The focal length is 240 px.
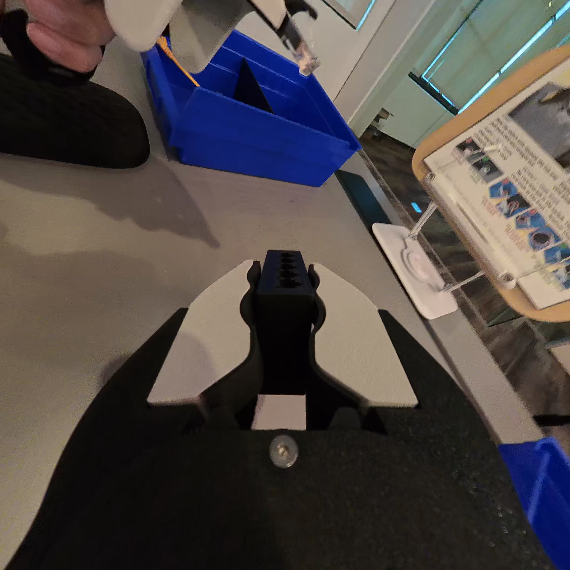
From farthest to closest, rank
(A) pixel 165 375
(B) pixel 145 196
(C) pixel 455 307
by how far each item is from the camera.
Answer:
1. (C) pixel 455 307
2. (B) pixel 145 196
3. (A) pixel 165 375

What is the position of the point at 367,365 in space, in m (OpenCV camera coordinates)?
(0.025, 0.024, 0.072)

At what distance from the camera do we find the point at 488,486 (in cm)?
4.8

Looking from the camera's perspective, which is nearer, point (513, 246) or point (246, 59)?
point (513, 246)

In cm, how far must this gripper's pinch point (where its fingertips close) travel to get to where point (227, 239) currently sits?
17.7

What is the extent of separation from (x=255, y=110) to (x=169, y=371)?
31.0 centimetres

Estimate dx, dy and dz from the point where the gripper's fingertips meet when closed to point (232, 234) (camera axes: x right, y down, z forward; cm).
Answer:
(-6.7, -5.5, 16.4)

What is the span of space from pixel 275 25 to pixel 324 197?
1.278ft

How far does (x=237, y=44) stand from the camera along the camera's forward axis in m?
0.383

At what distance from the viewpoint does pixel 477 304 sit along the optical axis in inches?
98.57

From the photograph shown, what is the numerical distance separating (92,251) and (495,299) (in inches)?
149.04

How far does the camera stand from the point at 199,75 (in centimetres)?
39.6

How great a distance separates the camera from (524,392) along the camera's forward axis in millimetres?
2040

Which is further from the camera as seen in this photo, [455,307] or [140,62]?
[455,307]

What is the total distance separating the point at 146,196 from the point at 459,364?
544 mm

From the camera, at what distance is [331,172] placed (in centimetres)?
44.2

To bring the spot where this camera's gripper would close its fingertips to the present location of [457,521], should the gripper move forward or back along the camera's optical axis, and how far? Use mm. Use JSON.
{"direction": "back", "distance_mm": 102}

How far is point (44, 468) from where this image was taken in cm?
14.3

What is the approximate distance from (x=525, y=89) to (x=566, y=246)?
0.233 m

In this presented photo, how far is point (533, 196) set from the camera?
1.084 feet

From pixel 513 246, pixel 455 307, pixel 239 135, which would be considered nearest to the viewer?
pixel 239 135

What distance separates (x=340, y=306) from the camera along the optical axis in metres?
0.094

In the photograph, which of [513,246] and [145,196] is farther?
[513,246]

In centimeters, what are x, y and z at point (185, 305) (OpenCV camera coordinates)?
(-9.6, 2.0, 23.3)

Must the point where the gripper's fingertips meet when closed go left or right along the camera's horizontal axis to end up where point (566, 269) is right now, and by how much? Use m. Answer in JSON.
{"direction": "right", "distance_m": 0.363}

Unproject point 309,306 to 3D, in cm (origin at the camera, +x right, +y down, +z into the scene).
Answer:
(1.0, 0.9, 9.5)

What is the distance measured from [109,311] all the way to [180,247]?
0.094m
